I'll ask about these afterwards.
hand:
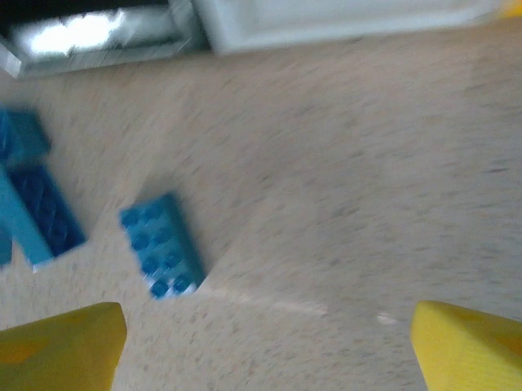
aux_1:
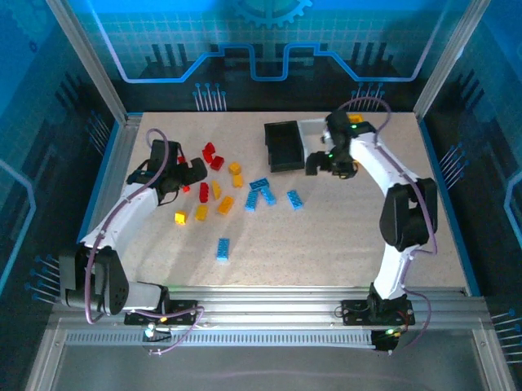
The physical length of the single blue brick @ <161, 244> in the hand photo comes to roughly 0.06 metres.
